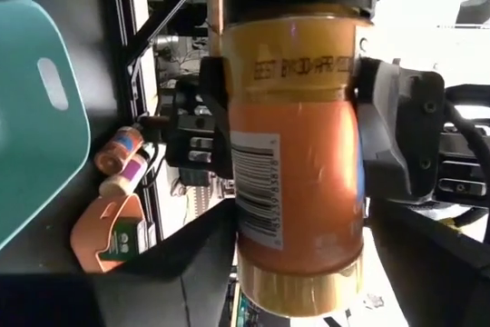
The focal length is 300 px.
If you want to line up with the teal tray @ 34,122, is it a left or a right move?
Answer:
Left.
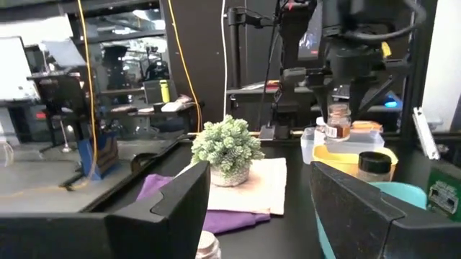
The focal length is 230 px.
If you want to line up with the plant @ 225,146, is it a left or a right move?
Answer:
Left.
